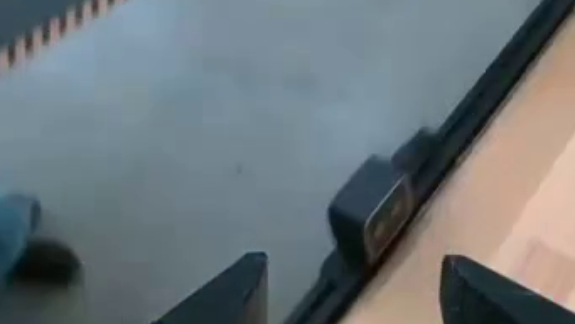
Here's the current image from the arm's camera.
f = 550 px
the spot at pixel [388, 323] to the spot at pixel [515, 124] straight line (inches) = 6.7
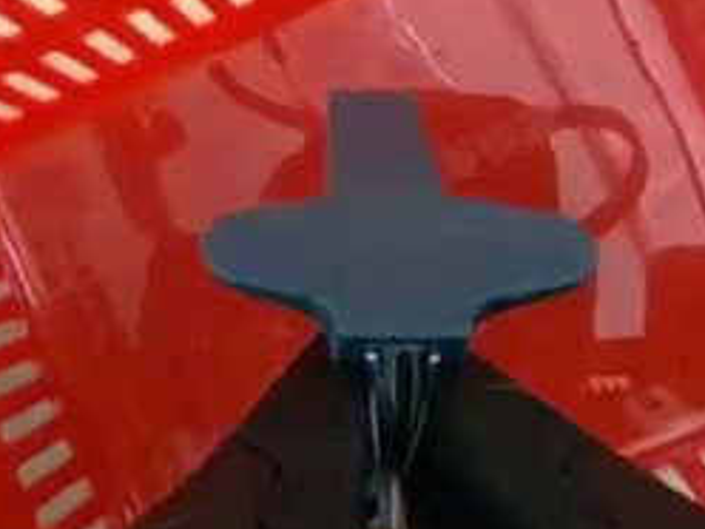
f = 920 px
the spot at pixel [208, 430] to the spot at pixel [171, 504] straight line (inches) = 3.5
